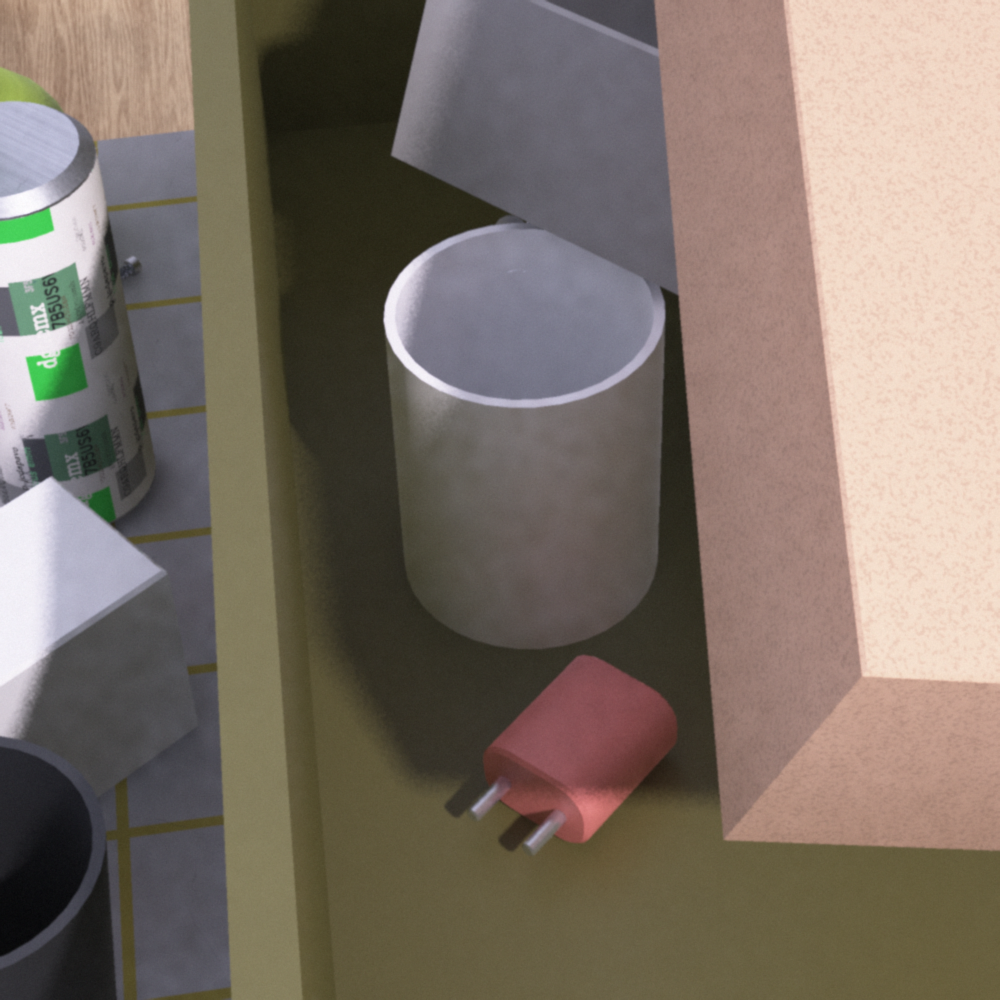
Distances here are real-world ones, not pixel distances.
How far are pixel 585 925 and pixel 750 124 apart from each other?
0.237 metres

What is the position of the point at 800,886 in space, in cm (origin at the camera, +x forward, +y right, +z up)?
(61.9, 8.1, -10.5)

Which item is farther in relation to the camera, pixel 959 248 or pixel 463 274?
pixel 463 274

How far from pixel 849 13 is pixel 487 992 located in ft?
0.904

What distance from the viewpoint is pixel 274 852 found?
0.428 m

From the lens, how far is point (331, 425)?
0.751m

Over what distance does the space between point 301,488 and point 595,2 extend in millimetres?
179

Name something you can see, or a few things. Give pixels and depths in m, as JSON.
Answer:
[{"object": "charger", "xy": [577, 751], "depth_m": 0.622}]

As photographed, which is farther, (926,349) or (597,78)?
(597,78)

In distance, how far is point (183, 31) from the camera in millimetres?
2170

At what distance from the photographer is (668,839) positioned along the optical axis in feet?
2.071

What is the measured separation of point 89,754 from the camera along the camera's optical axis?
636 mm

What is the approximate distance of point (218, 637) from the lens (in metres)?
0.466

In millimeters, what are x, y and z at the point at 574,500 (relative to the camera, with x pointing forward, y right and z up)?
(639, 21, 0)

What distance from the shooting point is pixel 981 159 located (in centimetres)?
45.0

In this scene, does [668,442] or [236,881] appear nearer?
[236,881]

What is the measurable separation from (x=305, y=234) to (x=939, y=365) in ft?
1.410

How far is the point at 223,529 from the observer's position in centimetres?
48.7
